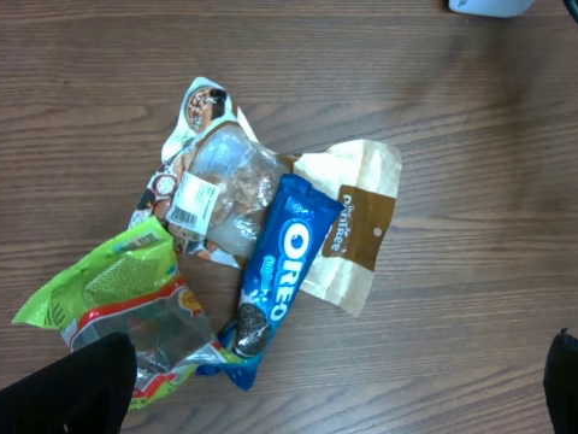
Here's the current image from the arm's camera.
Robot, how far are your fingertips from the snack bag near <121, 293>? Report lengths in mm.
Approx. 274 mm
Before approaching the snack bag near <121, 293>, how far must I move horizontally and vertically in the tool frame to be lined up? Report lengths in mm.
170 mm to the left, 118 mm down
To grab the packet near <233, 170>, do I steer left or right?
Left
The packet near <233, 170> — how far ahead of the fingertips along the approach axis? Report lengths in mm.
Approx. 241 mm
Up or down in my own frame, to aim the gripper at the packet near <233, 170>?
Down
